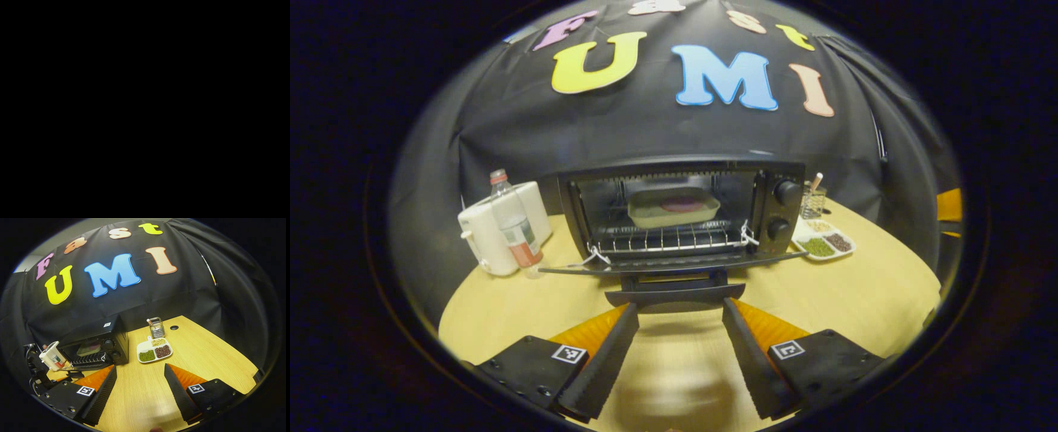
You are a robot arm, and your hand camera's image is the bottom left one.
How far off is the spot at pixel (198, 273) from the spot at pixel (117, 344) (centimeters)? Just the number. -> 83.6
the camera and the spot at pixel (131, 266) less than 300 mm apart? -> nope
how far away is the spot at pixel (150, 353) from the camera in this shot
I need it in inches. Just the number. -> 16.6
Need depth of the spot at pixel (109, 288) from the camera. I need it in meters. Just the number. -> 0.591
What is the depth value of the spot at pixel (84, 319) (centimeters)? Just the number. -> 64.4
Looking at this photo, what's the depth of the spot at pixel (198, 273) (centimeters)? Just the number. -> 58.1
